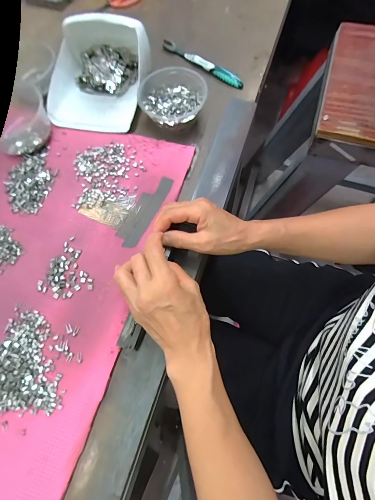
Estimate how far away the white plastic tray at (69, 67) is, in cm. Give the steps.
Opposite edges: (98, 12), (98, 132)
Real size ≈ 19.6 cm
Size in pixels = 132 − 12 = 120 px
Focal length ≈ 270 px
Distance from the camera = focal length × real size ÷ size in pixels = 270 × 19.6 ÷ 120 = 44.1 cm
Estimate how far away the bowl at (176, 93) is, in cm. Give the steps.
Opposite edges: (137, 95), (207, 95)
Real size ≈ 11.3 cm
Size in pixels = 207 − 137 = 70 px
Distance from the camera = focal length × real size ÷ size in pixels = 270 × 11.3 ÷ 70 = 43.6 cm
